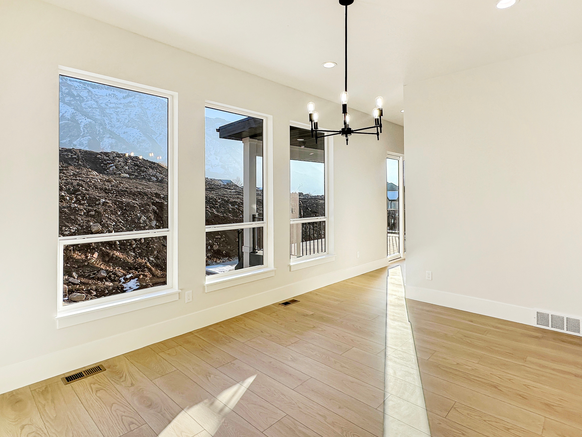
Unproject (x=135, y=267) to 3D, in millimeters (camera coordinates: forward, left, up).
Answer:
(3105, 1445, -446)

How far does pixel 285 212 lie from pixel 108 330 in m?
2.34

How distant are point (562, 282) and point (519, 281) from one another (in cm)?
36

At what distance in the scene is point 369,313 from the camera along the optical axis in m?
3.88

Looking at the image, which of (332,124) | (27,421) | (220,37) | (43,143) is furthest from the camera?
(332,124)

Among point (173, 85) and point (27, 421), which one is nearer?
point (27, 421)

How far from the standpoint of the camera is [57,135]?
2.57 metres

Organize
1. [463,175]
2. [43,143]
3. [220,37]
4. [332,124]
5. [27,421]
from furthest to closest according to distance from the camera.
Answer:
[332,124] > [463,175] > [220,37] > [43,143] > [27,421]

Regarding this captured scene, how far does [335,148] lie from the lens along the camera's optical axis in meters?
5.15

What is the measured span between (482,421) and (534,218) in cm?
235

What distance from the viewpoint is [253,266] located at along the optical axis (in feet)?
13.7

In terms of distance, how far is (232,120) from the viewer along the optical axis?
154 inches

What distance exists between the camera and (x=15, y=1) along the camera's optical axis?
235cm

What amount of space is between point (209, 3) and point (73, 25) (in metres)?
1.12

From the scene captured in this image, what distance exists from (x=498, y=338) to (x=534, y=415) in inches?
48.8

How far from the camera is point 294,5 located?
8.25 ft

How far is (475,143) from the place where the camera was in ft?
12.3

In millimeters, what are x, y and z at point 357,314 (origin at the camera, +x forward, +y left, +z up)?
(3854, -776, -1103)

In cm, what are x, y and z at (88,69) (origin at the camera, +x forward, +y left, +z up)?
(270, 168, 124)

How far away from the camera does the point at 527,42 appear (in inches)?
121

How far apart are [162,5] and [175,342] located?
115 inches

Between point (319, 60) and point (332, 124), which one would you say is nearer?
point (319, 60)

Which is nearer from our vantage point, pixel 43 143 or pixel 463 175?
pixel 43 143
